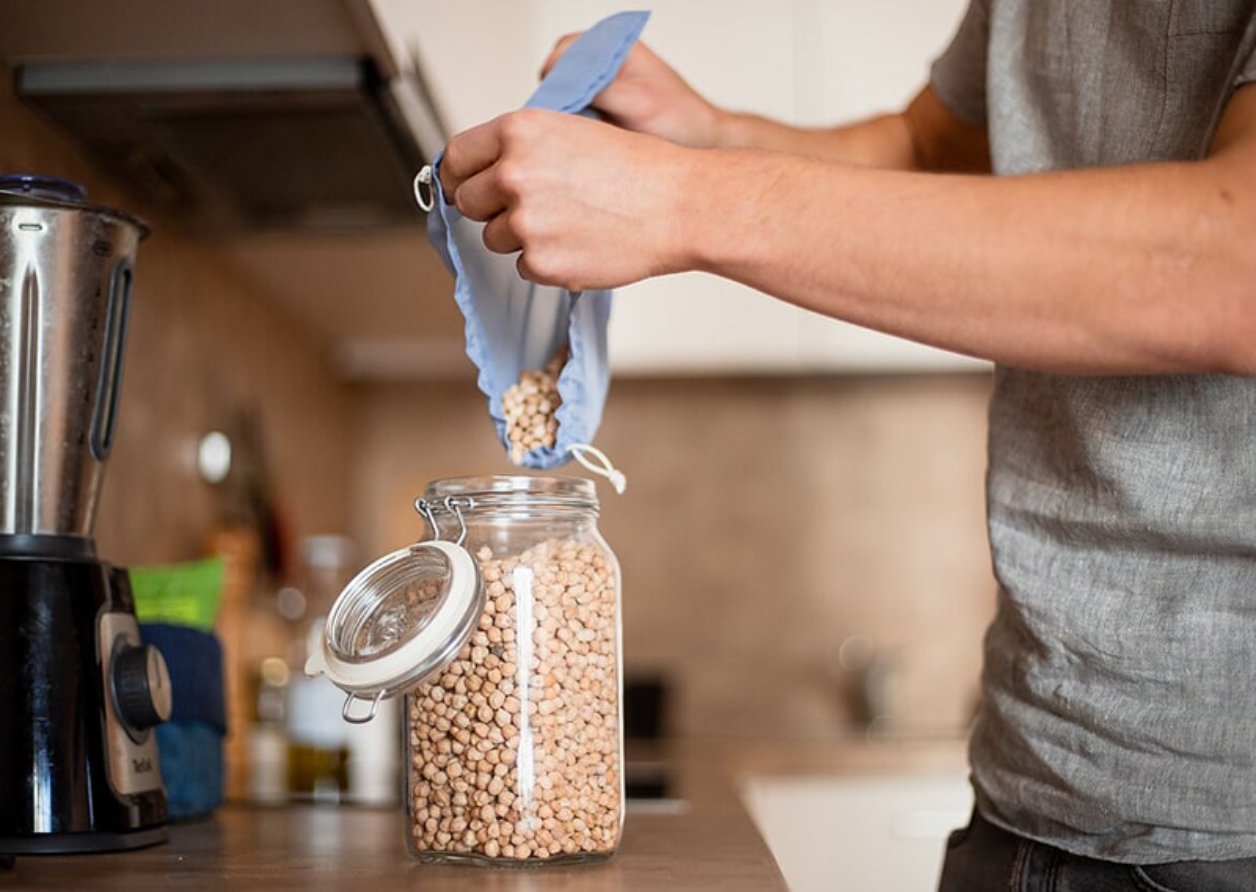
Input: How far does the glass jar lid located at <399, 622> sit from the range hood located at <250, 137>? Roughly is fine.
Output: 2 feet.
Input: Estimate the distance that separates the blender pitcher handle located at <112, 361> and the glass jar located at <503, 674>. Roughly is fine.
Output: 1 foot.
